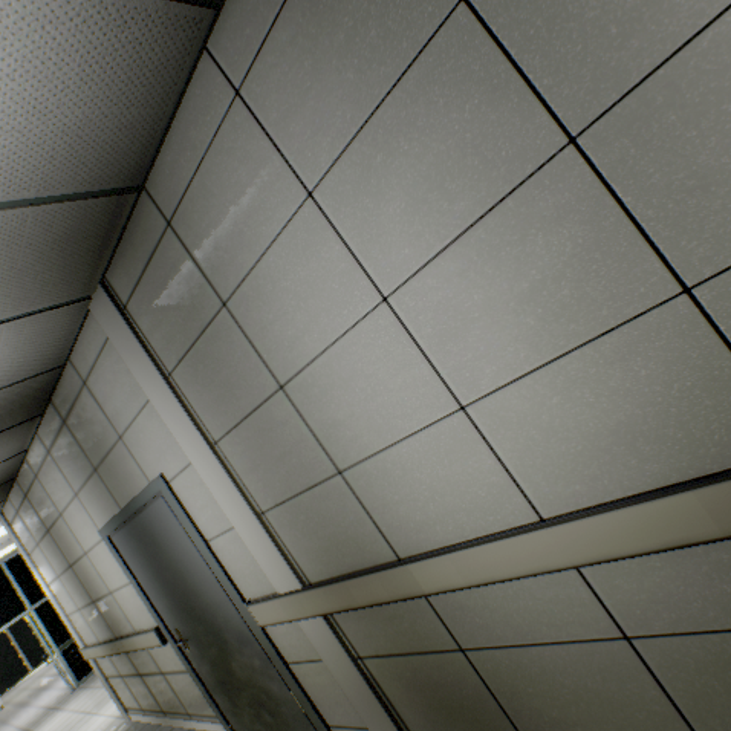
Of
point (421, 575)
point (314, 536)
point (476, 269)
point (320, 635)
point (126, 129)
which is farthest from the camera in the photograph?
point (320, 635)

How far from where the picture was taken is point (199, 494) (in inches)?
131

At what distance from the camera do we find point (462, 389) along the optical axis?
1.75 metres

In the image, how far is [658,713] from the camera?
1813 millimetres

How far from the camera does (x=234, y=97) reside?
6.01 ft

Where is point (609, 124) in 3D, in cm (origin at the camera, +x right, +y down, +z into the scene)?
(61, -61, 116)

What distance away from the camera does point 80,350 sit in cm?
357

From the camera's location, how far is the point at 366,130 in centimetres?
156

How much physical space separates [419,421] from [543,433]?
1.59ft

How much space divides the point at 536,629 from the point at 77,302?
299cm

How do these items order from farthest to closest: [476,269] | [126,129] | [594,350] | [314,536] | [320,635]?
1. [320,635]
2. [314,536]
3. [126,129]
4. [476,269]
5. [594,350]

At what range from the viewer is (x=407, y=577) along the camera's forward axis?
2272mm

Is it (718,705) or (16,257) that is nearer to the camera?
(718,705)

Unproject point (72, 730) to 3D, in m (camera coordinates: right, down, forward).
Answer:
(-4.73, 5.87, 8.59)

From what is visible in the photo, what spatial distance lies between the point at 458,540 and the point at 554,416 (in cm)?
77

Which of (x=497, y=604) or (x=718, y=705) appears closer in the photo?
(x=718, y=705)

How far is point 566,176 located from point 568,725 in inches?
85.9

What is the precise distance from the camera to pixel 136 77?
1.74m

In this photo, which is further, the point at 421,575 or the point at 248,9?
the point at 421,575

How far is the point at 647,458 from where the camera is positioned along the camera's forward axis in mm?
1455

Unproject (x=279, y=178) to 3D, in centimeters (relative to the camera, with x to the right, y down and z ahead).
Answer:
(-33, -73, 186)

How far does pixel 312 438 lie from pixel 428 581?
32.0 inches

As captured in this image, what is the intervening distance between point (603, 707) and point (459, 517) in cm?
88
